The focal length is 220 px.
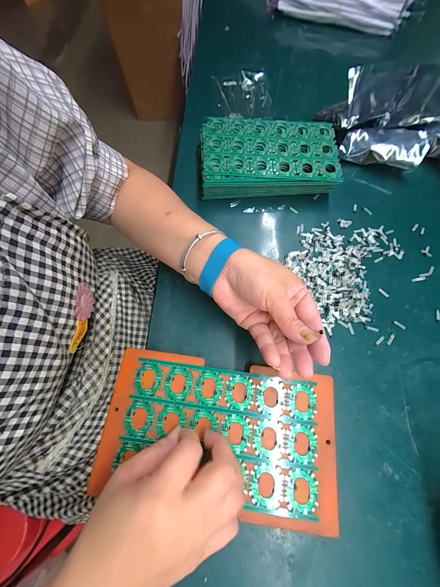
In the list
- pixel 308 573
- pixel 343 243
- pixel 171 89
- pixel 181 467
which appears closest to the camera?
pixel 181 467

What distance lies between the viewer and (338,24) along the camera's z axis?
0.52 m

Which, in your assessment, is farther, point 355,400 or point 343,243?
point 343,243

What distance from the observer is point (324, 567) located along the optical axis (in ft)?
0.68

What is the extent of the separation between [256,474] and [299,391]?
0.297ft

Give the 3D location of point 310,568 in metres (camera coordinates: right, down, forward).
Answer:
(0.084, 0.254, 0.206)

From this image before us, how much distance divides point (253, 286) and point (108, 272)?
0.25 m

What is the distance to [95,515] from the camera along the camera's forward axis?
0.540 feet

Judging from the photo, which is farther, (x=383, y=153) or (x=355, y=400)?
(x=383, y=153)

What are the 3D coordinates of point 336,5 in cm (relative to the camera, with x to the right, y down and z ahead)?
(26.9, -66.2, 51.1)

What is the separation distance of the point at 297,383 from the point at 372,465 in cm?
10.9

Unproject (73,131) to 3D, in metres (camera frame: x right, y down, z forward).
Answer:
(-0.132, -0.146, 0.200)

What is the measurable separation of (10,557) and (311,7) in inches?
50.87

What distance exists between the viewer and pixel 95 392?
26.6cm

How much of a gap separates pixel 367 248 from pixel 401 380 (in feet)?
0.58

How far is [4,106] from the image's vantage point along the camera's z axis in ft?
0.51

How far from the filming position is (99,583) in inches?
5.53

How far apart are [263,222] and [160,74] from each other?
1.28 metres

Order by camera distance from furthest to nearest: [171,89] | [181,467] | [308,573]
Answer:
[171,89], [308,573], [181,467]

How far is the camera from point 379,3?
543 millimetres

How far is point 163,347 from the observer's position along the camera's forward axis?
0.27 metres

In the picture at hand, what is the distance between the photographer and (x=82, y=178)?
225mm

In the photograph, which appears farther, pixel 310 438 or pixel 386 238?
pixel 386 238
